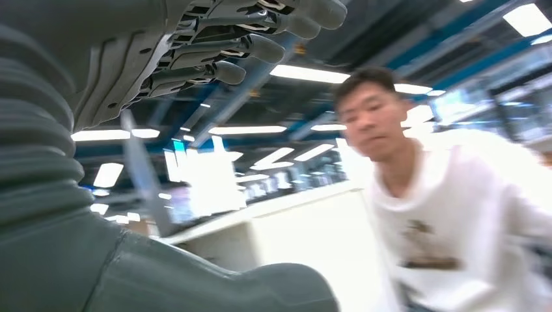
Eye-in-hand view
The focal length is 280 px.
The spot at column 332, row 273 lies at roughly 316mm from the camera.
